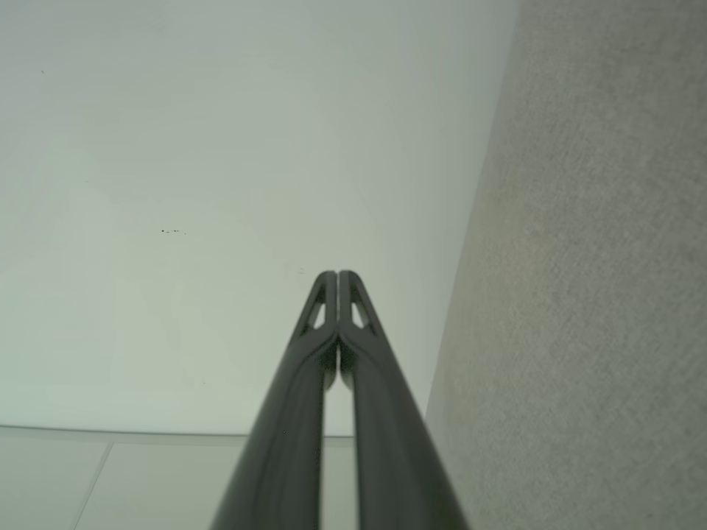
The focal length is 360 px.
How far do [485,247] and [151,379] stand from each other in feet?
3.081

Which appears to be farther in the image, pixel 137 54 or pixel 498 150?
pixel 137 54

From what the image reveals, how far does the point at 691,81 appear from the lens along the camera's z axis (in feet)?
0.488

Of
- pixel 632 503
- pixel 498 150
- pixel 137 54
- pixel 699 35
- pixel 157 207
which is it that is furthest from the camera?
pixel 157 207

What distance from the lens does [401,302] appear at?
0.784 metres

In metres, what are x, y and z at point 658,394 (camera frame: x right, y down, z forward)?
(0.139, 0.059, 0.167)

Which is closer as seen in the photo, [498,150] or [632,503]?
[632,503]

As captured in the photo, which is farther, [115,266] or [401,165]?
[115,266]

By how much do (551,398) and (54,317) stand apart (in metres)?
1.006

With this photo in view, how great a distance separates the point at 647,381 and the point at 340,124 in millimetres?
511

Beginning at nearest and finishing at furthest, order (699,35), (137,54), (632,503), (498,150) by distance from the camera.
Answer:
1. (699,35)
2. (632,503)
3. (498,150)
4. (137,54)

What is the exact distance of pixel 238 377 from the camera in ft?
3.033

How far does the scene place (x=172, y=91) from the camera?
539 millimetres

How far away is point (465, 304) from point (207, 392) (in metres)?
0.819

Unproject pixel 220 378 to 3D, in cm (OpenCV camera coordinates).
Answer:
(-35.1, 30.0, 93.1)

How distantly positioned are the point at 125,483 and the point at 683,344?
111.6cm

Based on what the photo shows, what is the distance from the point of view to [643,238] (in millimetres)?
175

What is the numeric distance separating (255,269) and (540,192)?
1.900 ft

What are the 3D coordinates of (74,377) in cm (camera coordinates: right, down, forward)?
(-76.1, 31.0, 92.6)

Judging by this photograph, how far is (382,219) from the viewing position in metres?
0.668

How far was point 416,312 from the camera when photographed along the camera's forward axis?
2.632ft

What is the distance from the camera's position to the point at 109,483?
839 mm

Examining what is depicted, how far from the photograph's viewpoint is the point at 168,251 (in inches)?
27.70
